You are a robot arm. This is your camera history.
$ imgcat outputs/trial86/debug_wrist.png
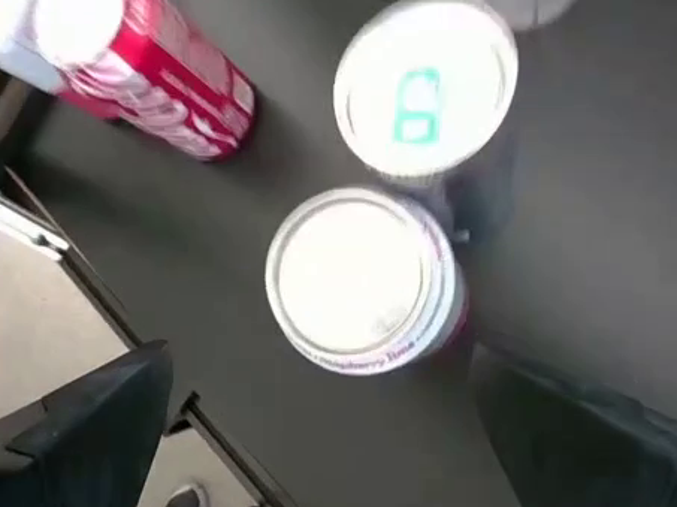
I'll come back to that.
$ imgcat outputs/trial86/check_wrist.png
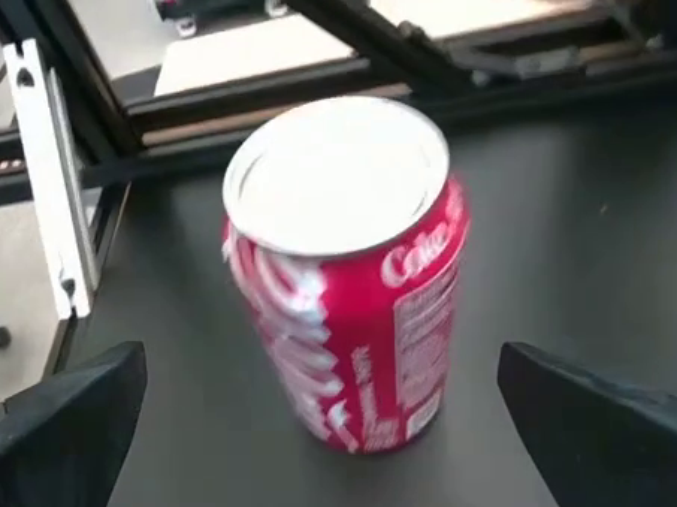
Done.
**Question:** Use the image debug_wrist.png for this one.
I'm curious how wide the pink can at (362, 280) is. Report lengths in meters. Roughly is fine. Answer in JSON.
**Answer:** {"value_m": 0.06}

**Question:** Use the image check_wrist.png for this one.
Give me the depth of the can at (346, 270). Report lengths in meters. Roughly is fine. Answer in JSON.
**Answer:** {"value_m": 0.11}

